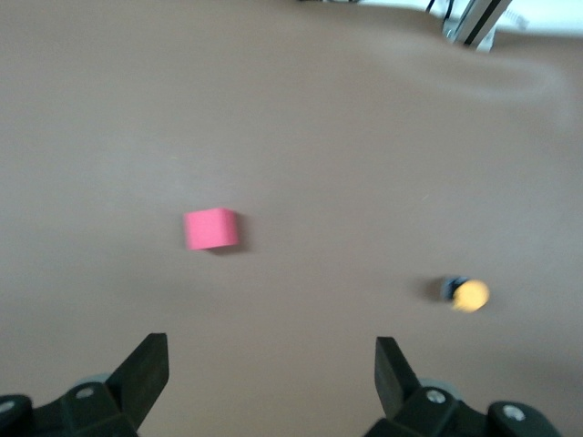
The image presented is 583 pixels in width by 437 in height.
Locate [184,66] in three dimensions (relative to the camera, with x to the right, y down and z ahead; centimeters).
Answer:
(-19.6, -27.7, 62.5)

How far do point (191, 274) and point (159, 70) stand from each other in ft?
1.21

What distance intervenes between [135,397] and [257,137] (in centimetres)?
52.5

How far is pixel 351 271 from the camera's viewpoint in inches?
22.71

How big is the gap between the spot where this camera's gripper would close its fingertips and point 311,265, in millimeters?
422

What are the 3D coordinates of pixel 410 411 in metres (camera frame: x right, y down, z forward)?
(0.032, 0.053, 0.098)

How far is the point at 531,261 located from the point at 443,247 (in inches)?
5.31

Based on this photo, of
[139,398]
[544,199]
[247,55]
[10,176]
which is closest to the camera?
[139,398]

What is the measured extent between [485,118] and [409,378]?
563mm

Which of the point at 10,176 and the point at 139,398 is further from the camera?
the point at 10,176

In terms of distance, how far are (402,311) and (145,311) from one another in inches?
17.19

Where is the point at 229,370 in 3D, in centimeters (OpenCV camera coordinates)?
(-11.0, 25.1, 59.3)

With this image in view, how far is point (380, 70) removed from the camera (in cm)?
58.3

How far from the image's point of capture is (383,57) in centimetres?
58.3

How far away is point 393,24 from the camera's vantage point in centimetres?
58.3

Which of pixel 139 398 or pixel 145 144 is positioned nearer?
pixel 139 398

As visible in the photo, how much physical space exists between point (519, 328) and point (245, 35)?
66.1 centimetres

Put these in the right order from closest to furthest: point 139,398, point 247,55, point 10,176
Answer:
point 139,398 → point 247,55 → point 10,176

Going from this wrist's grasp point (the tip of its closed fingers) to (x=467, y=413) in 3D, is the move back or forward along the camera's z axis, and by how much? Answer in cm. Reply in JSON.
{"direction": "back", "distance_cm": 6.0}

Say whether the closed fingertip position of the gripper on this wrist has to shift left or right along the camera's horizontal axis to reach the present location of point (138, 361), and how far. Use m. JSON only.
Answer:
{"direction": "left", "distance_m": 0.045}

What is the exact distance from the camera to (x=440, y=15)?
1.871 ft

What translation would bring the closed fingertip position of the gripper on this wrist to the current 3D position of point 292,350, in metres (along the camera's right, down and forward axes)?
(0.008, 0.149, 0.418)

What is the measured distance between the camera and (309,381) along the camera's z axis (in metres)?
0.58

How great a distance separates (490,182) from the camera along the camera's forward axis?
55.7 cm

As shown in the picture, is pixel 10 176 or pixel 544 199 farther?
pixel 10 176

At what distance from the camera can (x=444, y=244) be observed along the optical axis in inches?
22.11

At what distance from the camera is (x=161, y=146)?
2.047 feet
